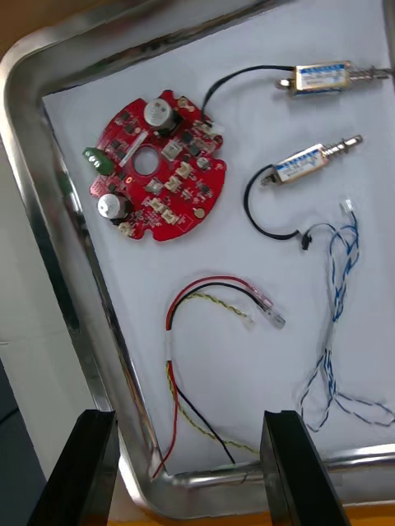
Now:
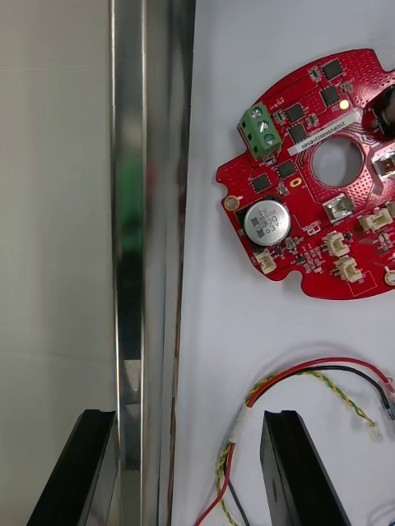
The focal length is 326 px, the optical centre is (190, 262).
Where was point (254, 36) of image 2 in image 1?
[82, 115]
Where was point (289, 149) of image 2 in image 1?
[119, 164]
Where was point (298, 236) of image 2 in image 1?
[140, 208]
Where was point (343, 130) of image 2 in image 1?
[142, 143]
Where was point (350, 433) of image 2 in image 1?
[244, 331]
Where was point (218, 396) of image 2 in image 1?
[148, 329]
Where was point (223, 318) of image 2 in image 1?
[129, 274]
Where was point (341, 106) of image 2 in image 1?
[136, 131]
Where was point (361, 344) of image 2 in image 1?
[220, 265]
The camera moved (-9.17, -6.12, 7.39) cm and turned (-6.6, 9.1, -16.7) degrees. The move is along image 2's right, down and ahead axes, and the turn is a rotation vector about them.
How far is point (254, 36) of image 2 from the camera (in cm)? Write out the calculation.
Match in image 1: (82, 115)
Lens distortion: too large to triangulate
Estimated depth ≈ 11.5 cm
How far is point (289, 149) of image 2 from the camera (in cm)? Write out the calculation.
Match in image 1: (119, 164)
Lens distortion: small
With the camera's turn undone = (119, 164) rotated by (6.6, -9.1, 16.7) degrees = (99, 91)
Disparity in x = 99 - 289 = -190 px
Pixels from centre = 99 - 190 = -91 px
Depth = (focal length × move right - pixels from centre × move ahead) / disparity = (326 × (-9.17) - (-91) × 7.39) / (-190) = (-2989.42 - (-672.49)) / (-190) = -2316.93 / (-190) = 12.2 cm
